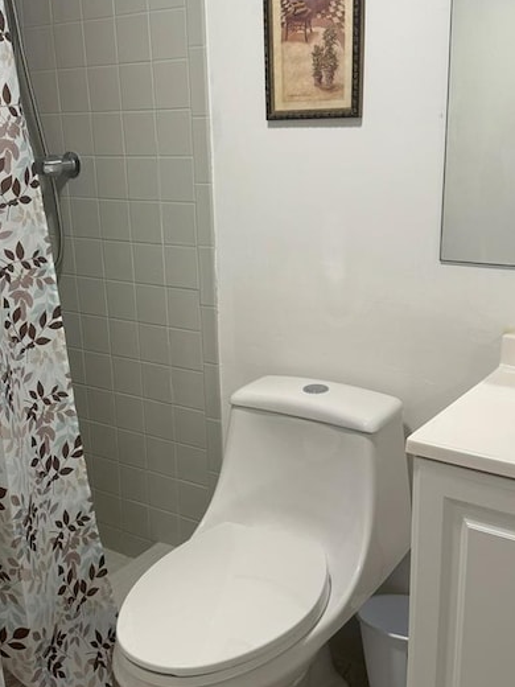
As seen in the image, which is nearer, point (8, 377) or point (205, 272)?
point (8, 377)

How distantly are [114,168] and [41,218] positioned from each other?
0.54m

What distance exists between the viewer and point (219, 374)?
210cm

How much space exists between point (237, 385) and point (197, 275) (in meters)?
0.30

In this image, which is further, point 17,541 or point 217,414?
point 217,414

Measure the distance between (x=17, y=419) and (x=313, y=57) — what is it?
3.27ft

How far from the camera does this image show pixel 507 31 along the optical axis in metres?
1.52

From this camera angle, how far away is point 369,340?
182 cm

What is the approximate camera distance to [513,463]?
3.90 ft

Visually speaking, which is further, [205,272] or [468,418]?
[205,272]

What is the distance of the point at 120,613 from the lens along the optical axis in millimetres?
1511

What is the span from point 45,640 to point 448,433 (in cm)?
104

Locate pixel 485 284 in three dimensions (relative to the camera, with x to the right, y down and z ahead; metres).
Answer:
(0.46, -0.12, 1.64)

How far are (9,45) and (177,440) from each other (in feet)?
3.69

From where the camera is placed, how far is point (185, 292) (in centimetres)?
209

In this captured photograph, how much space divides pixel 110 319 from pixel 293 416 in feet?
2.50

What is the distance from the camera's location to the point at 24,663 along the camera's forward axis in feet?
5.62

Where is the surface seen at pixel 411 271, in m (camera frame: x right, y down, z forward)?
(0.33, -0.16, 1.73)

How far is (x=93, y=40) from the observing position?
2.06 m

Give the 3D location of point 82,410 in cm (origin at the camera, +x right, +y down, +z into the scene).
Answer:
(-54, 21, 243)

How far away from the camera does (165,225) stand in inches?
81.5

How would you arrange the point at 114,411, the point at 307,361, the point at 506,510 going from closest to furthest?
the point at 506,510
the point at 307,361
the point at 114,411

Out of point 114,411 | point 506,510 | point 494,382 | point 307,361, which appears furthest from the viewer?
point 114,411
